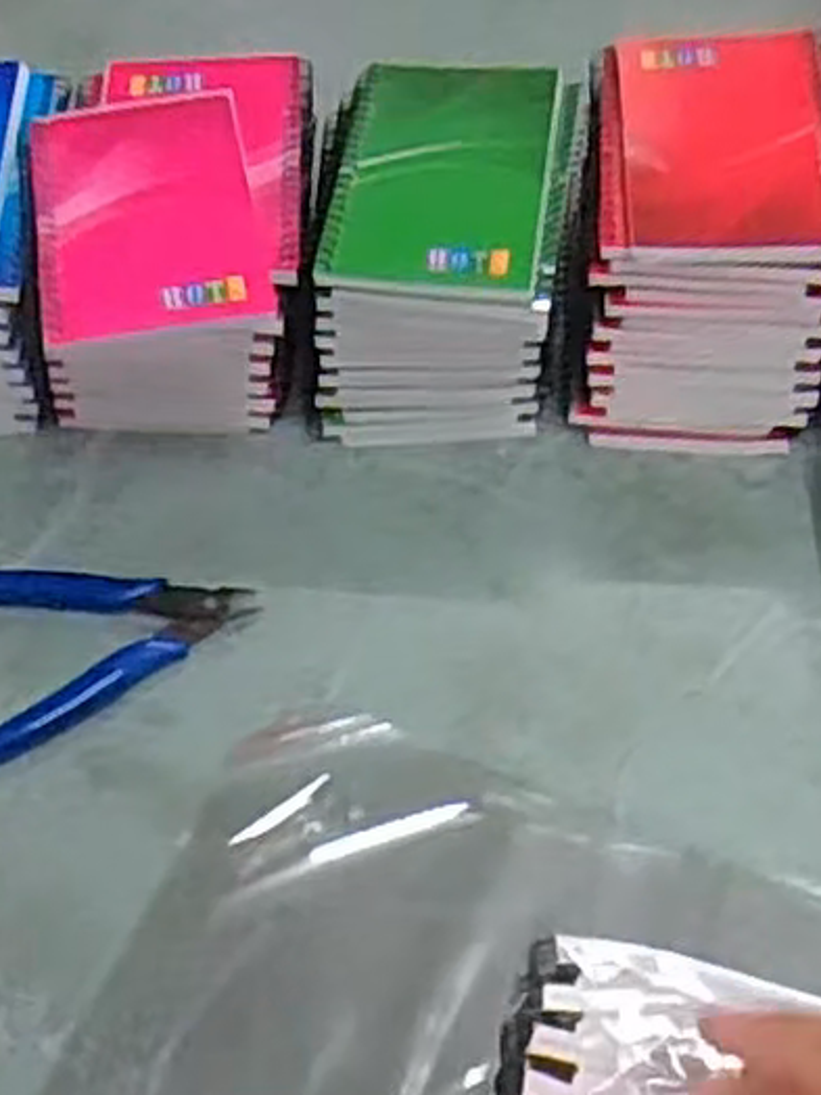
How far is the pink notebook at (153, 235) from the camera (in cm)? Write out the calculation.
Opposite edges: (37, 258), (268, 227)
Actual size ≈ 9.0 cm
Apparent size = √((268 - 37)² + (258 - 227)²) = 233 px
Focal length ≈ 1430 px
Distance from the camera = focal length × actual size / apparent size = 1430 × 9.0 / 233 = 55.2 cm
